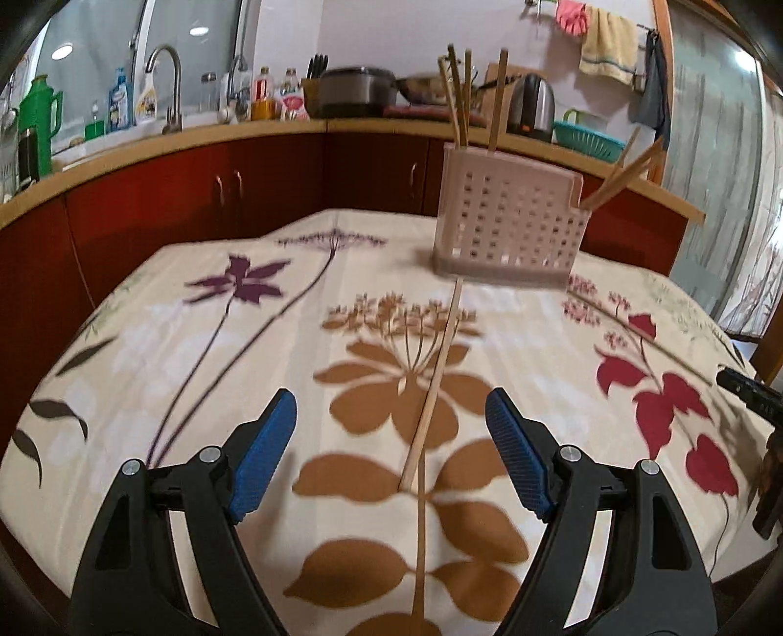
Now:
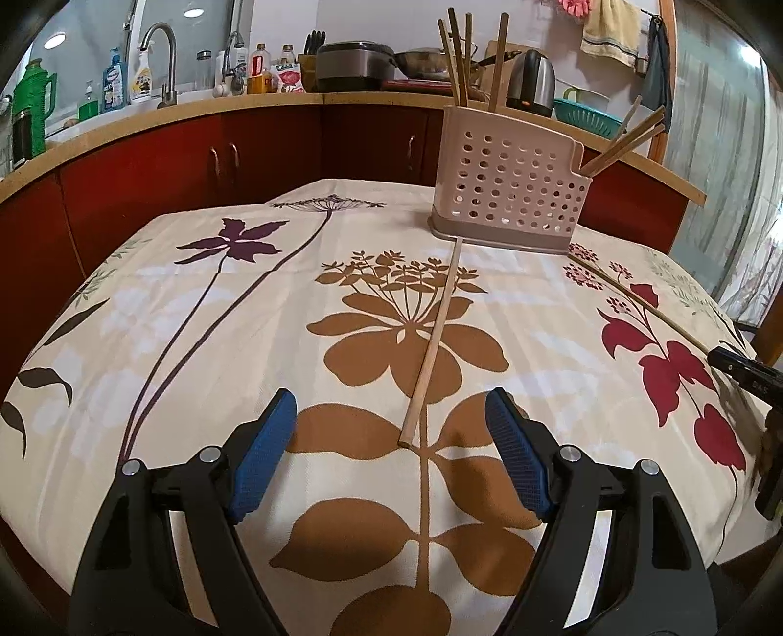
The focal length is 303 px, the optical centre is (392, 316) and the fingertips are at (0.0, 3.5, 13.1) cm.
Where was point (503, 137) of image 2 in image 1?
[503, 177]
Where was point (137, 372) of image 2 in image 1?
[151, 414]
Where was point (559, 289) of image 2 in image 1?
[556, 328]
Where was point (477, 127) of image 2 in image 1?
[477, 169]
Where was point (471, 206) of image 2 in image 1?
[471, 245]
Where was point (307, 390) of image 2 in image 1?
[314, 437]
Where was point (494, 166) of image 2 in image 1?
[493, 206]
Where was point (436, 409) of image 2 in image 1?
[434, 457]
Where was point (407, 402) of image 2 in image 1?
[407, 451]
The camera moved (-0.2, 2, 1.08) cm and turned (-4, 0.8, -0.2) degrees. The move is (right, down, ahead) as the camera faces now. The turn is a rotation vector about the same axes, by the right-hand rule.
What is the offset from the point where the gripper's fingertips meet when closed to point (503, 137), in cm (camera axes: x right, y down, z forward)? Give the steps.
In image 1: (503, 177)
Lens distortion: too large to triangulate
Depth ≈ 24.4 cm
Right of the camera ≈ 10.9 cm
Down from the camera ≈ -17.5 cm
Offset = (right, down, depth) - fingertips = (10.9, -17.5, 24.4) - (0.0, 3.5, 13.1) = (10.9, -21.0, 11.3) cm
Would the fingertips close on that exact spot? no
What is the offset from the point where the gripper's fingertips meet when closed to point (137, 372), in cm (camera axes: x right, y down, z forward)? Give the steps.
In image 1: (151, 414)
Lens distortion: too large to triangulate
Depth ≈ 14.4 cm
Right of the camera ≈ -16.8 cm
Down from the camera ≈ 3.7 cm
Offset = (right, down, depth) - fingertips = (-16.8, 3.7, 14.4) - (0.0, 3.5, 13.1) = (-16.8, 0.2, 1.3) cm
Would the fingertips close on that exact spot? no
